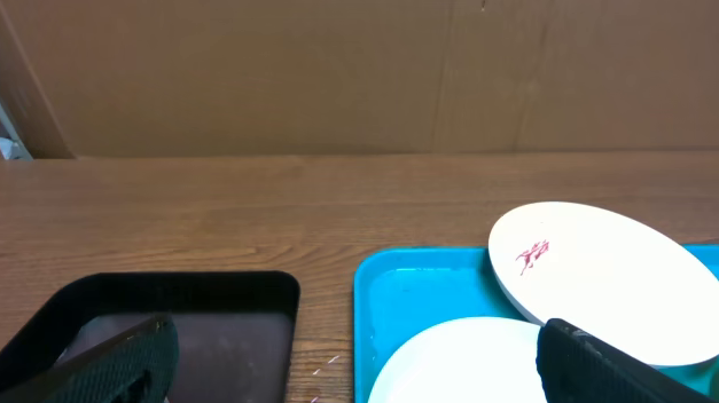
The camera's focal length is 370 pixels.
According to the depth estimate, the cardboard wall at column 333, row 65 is 55.2 centimetres from the camera.
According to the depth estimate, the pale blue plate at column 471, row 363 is 26.5 centimetres from the camera.
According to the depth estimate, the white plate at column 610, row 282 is 33.9 centimetres from the camera.
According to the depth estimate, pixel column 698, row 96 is 59.0 centimetres from the camera.
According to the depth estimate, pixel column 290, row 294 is 30.4 centimetres from the camera.
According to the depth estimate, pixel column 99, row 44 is 54.7 centimetres from the camera.
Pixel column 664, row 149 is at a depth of 63.9 centimetres.
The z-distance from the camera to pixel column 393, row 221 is 44.5 centimetres.
